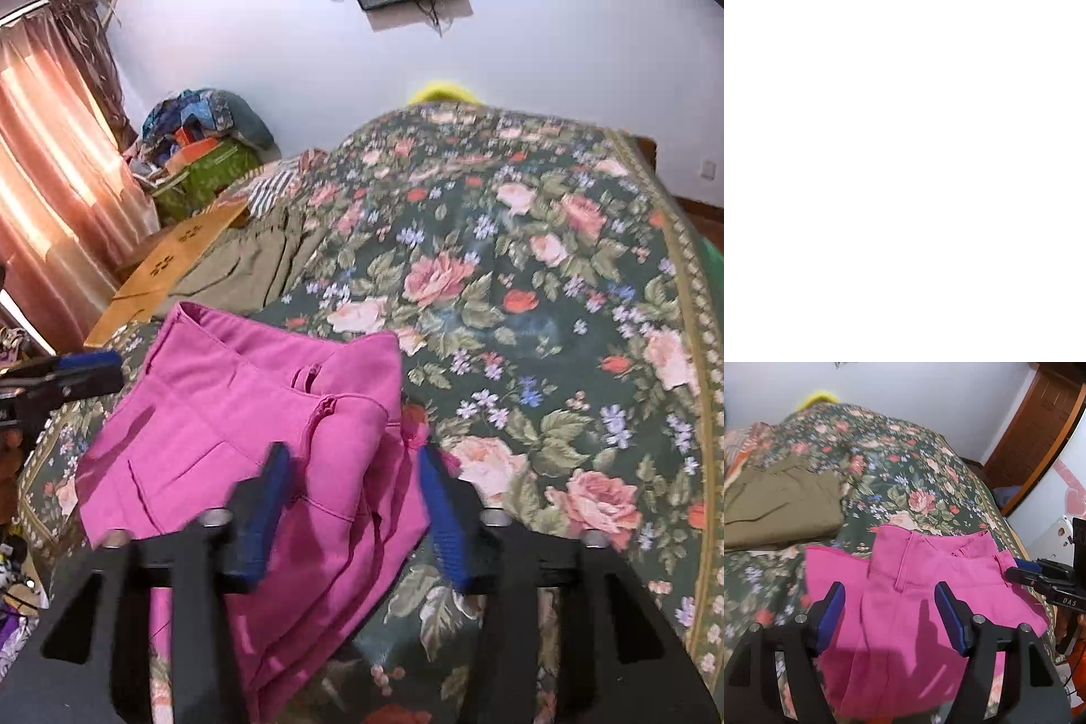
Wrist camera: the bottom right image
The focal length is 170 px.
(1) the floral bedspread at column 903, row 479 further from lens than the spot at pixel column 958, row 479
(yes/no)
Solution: No.
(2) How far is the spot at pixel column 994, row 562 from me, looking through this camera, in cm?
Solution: 20.0 cm.
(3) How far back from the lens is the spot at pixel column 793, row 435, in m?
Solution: 0.357 m.
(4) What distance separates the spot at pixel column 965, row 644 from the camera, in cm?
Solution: 6.3 cm.
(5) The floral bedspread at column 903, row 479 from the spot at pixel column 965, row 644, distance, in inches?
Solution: 12.6 in.
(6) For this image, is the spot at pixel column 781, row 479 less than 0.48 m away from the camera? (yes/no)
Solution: Yes.
